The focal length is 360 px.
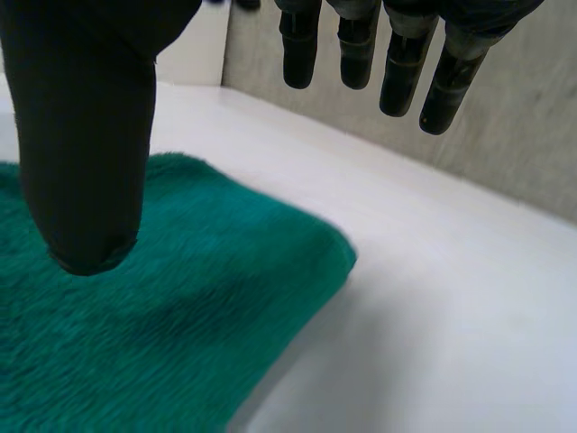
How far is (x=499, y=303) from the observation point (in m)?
0.280

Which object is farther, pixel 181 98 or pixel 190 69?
pixel 190 69

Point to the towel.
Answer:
[171,333]

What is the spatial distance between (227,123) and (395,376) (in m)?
0.484

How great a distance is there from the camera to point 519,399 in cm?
19.9

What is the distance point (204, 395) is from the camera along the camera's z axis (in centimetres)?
15.8

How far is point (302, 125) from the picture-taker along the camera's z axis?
696 millimetres

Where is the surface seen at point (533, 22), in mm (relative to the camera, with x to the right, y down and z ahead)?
(346, -267, 491)

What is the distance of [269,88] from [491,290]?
67.4 centimetres

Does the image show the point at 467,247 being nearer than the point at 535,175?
Yes

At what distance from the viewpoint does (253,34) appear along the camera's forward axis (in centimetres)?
82.0

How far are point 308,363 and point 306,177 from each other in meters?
0.277

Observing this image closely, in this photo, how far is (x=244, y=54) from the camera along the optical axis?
2.793 ft

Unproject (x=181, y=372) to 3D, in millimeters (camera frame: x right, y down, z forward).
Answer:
(-49, 74, 165)

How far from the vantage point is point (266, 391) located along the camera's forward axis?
17.2 cm

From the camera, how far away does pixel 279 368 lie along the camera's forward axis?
0.606 ft

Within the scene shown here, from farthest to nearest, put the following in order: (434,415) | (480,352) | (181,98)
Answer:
(181,98) → (480,352) → (434,415)

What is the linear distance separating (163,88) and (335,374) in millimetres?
685
